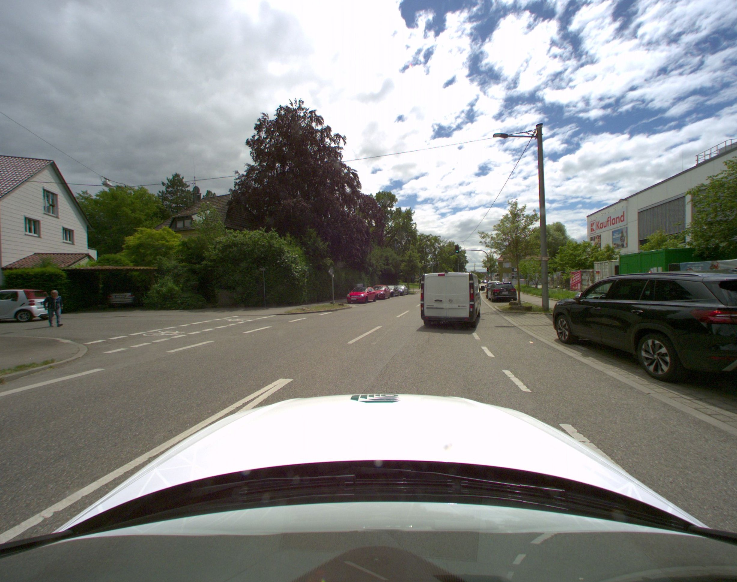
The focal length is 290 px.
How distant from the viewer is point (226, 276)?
66.9 ft

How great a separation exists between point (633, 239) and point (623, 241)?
2204 mm

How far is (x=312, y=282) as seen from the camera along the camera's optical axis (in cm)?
2462

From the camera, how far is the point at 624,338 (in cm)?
518

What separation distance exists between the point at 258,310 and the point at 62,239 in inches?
814

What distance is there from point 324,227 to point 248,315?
1278 cm

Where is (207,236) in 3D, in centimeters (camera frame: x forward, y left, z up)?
(2335, 1294, 433)

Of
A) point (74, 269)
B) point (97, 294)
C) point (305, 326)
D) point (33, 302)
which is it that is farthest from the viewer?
point (97, 294)

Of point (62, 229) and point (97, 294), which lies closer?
point (97, 294)

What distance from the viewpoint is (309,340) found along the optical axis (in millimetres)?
8143

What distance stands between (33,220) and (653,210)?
189 feet

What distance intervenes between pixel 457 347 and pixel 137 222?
50429mm

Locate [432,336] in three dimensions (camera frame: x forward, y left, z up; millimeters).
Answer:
(8545, -1881, -1296)

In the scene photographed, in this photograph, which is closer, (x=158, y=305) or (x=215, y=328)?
(x=215, y=328)

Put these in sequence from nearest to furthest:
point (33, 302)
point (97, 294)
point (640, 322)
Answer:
1. point (640, 322)
2. point (33, 302)
3. point (97, 294)

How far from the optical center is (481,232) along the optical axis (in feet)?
53.0

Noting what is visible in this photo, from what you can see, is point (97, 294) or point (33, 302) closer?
point (33, 302)

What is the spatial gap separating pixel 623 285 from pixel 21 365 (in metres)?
12.5

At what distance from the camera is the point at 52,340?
9.24m

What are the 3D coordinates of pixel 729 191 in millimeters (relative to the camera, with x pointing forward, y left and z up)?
(14981, -18906, 5140)

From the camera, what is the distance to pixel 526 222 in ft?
53.4

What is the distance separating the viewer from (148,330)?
1162cm

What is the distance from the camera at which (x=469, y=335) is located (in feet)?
28.4
